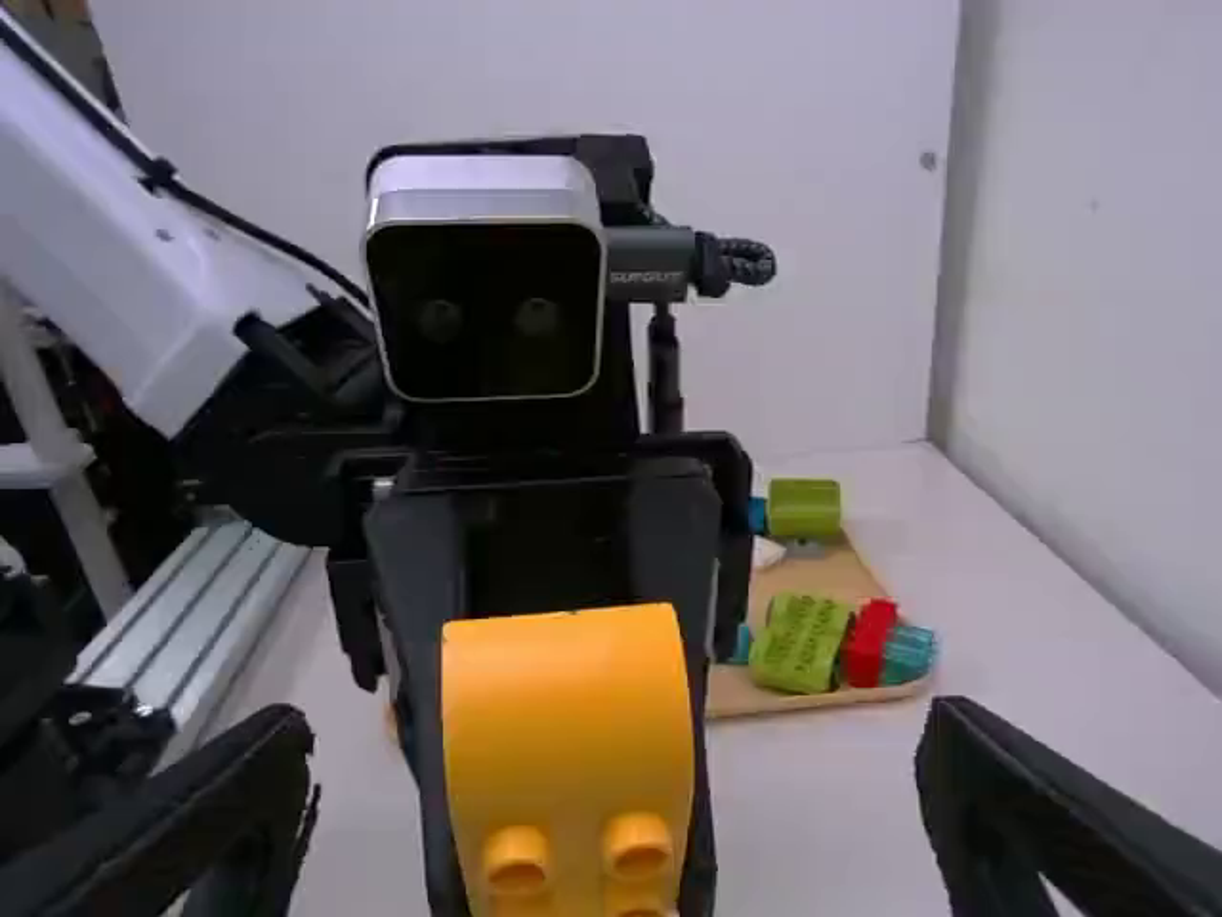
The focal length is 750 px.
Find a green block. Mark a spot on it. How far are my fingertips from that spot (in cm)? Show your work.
Where the fingertips would meet: pixel (618, 742), depth ≈ 9.5 cm
Green block: pixel (804, 505), depth ≈ 66.5 cm
Forward = object depth − fingertip depth = 66.5 − 9.5 = 57.0 cm
Right of the fingertips ≈ 16.9 cm
Down from the fingertips ≈ -0.1 cm
Total distance = √(forward² + right² + down²) = √(57.0² + 16.9² + (-0.1)²) = 59.5 cm
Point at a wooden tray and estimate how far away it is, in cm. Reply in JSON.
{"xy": [837, 574], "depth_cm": 63.6}
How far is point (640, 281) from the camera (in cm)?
14.6
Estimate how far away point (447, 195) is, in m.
0.12
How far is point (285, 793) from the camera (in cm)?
8.8
